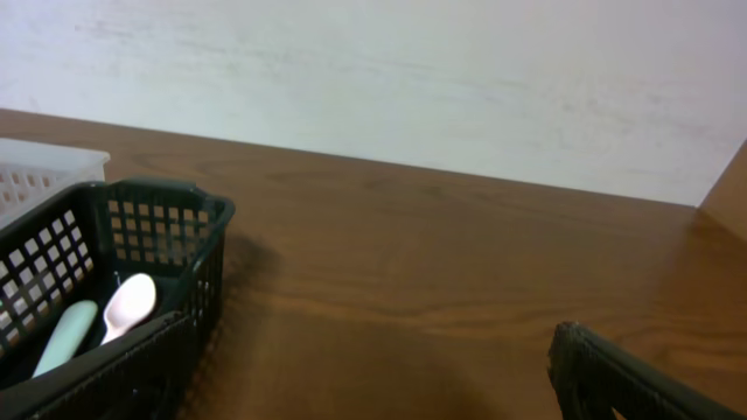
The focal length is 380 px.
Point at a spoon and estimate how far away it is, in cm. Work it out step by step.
Pixel: (130, 306)
Endpoints: (107, 327), (154, 281)
Span in pixels = √((154 − 107)² + (327 − 281)²) = 66 px
Real span ≈ 4.8 cm
Depth = focal length × real span / span in pixels = 380 × 4.8 / 66 = 27.6 cm
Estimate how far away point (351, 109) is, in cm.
55.6
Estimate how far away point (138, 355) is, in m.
0.073
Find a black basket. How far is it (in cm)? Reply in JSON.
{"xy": [106, 293], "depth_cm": 30.6}
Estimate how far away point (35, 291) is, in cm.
25.6
